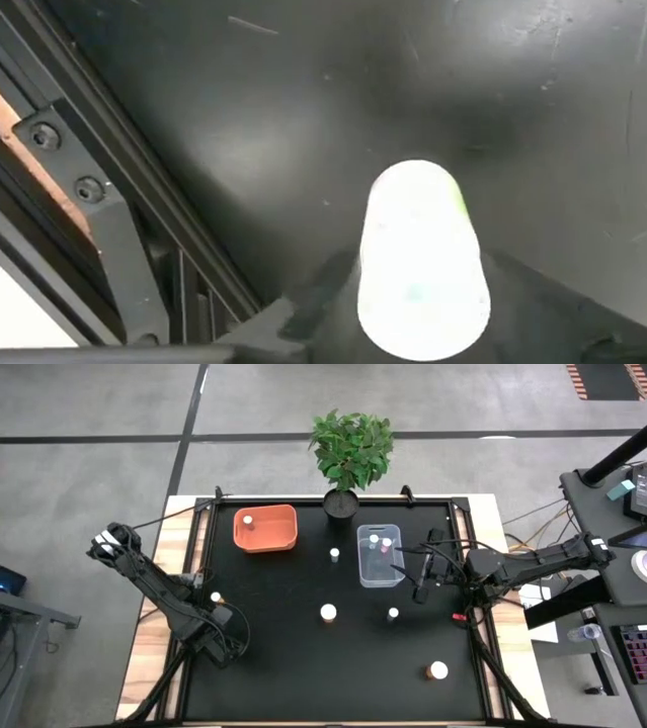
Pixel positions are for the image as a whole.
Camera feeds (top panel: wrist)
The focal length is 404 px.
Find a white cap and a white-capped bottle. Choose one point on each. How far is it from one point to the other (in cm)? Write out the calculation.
White cap: at (414, 301), depth ≈ 9.0 cm
White-capped bottle: at (414, 264), depth ≈ 9.0 cm
Offset in the image plane ≈ 0.9 cm
Depth offset = 9.0 − 9.0 = 0.0 cm
Straight-line distance = √(offset in the image plane² + depth offset²) = √(0.9² + 0.0²) = 0.9 cm
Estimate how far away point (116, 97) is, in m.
0.140
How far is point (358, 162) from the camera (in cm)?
14.8
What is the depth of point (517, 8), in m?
0.123
